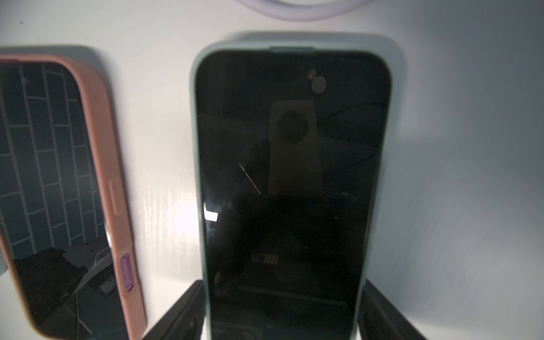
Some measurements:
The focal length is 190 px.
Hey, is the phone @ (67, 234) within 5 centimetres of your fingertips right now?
No.
